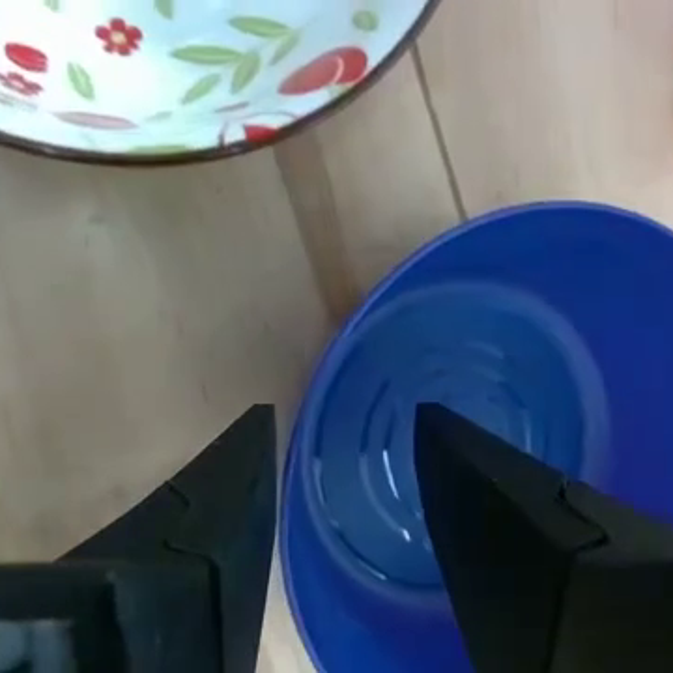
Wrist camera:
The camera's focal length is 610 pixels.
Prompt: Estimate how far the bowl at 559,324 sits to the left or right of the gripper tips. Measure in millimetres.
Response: 58 millimetres to the right.

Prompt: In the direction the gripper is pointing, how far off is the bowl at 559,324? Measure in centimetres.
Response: Approximately 5.6 centimetres.

